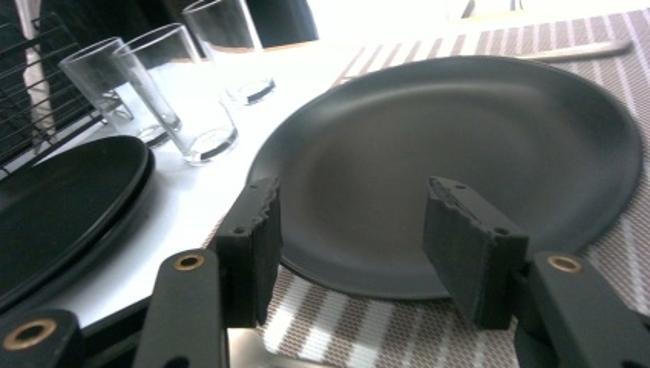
Of the spot at (x=109, y=236) and the spot at (x=207, y=264), the one farther from the camera is the spot at (x=109, y=236).
A string stretched from the spot at (x=454, y=284) to the spot at (x=207, y=264) would measure 58mm.
The spot at (x=272, y=270) and the spot at (x=169, y=154) differ in depth, and the closer of them is the spot at (x=272, y=270).
Measured from the camera, the spot at (x=105, y=178) sits behind the spot at (x=89, y=224) by 49mm.
Seen from the camera, the spot at (x=454, y=284) lies at a depth of 81mm.
